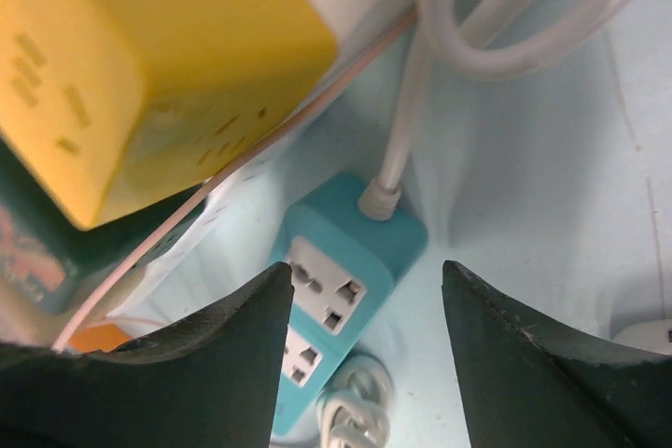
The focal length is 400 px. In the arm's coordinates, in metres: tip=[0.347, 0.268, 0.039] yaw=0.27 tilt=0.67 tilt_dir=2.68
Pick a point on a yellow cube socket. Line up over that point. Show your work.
Yellow cube socket: at (133, 89)
Where the gripper would land: (366, 271)
Offset right in the picture ≈ -0.006 m
Offset up in the picture ≈ 0.072 m
Picture right, in the arm's axes = (cos(yaw), sin(yaw)) = (cos(0.27), sin(0.27)) = (0.964, 0.267)
Picture up, in the arm's axes = (-sin(yaw), cos(yaw)) = (-0.267, 0.964)
Move = offset right · picture right + offset up · picture up = -0.006 · (0.964, 0.267) + 0.072 · (-0.267, 0.964) = (-0.025, 0.068) m
Goal = tip + move = (0.347, 0.268) + (-0.025, 0.068) = (0.322, 0.336) m
Distance to move = √((-0.025)² + 0.068²) = 0.072 m
Lined up to begin with (within 0.02 m)? 0.072 ≥ 0.02, so no
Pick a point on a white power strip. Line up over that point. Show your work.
White power strip: at (668, 336)
Where the gripper would land: (366, 271)
Offset right in the picture ≈ 0.096 m
Offset up in the picture ≈ -0.005 m
Picture right, in the arm's axes = (cos(yaw), sin(yaw)) = (cos(0.27), sin(0.27)) = (0.964, 0.267)
Picture up, in the arm's axes = (-sin(yaw), cos(yaw)) = (-0.267, 0.964)
Move = offset right · picture right + offset up · picture up = 0.096 · (0.964, 0.267) + (-0.005) · (-0.267, 0.964) = (0.094, 0.021) m
Goal = tip + move = (0.347, 0.268) + (0.094, 0.021) = (0.441, 0.289) m
Distance to move = √(0.094² + 0.021²) = 0.096 m
Lined up to begin with (within 0.02 m)? 0.096 ≥ 0.02, so no
